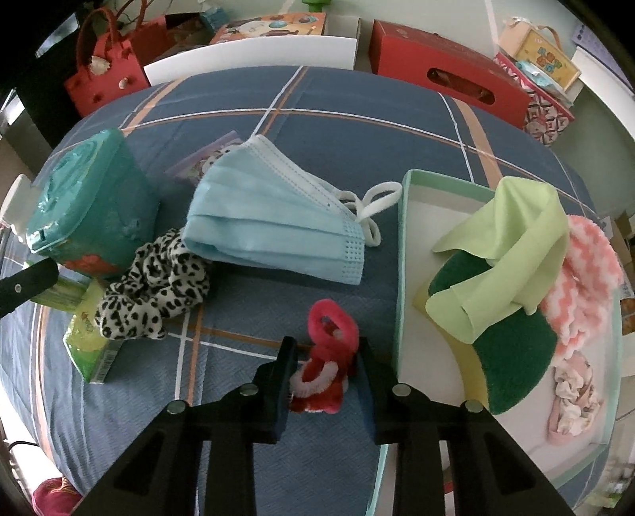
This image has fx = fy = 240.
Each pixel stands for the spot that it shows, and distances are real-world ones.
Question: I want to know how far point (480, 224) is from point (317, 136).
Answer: 14.7 cm

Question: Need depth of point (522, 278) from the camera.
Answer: 6.4 cm

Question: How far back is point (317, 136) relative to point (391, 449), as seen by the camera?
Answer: 7.4 cm

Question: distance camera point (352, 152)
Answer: 17.7 cm

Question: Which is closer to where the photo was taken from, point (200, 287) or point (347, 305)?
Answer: point (200, 287)

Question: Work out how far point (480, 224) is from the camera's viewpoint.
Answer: 11.7 cm

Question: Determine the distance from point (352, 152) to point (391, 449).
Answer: 21.0 cm

